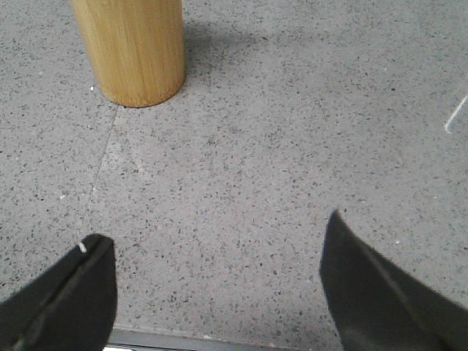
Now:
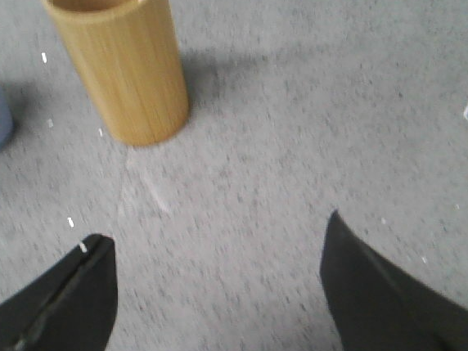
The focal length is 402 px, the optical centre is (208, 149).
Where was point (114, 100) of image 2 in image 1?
[112, 50]
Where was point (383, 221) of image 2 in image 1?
[363, 203]
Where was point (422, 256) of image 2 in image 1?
[396, 239]
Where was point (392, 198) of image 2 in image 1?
[374, 183]
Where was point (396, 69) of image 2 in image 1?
[391, 64]
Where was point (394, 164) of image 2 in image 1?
[380, 152]
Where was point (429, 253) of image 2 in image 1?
[402, 236]
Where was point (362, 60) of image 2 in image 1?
[359, 51]
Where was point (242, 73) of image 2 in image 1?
[241, 49]
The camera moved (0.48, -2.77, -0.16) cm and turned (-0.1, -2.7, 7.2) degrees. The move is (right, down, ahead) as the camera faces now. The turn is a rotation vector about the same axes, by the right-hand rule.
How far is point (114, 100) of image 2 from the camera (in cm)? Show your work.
Same point in image 1: (112, 50)
Lens distortion: small
Corrected for the turn = (112, 50) rotated by (0.1, 2.7, -7.2) degrees = (120, 62)
Parallax in y = 62 − 100 = -38 px
Pixels from centre = 62 − 149 = -87 px
Depth = (focal length × move down − pixels from centre × move ahead) ÷ parallax = (402 × (-2.77) − (-87) × (-0.16)) ÷ (-38) = (-1113.54 − 13.92) ÷ (-38) = -1127.46 ÷ (-38) = 29.7 cm
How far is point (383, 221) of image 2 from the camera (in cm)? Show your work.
Same point in image 1: (363, 203)
Lens distortion: small
Corrected for the turn = (363, 203) rotated by (0.1, 2.7, -7.2) degrees = (391, 182)
Parallax in y = 182 − 221 = -39 px
Pixels from centre = 182 − 149 = 33 px
Depth = (focal length × move down − pixels from centre × move ahead) ÷ parallax = (402 × (-2.77) − 33 × (-0.16)) ÷ (-39) = (-1113.54 − (-5.28)) ÷ (-39) = -1108.26 ÷ (-39) = 28.4 cm
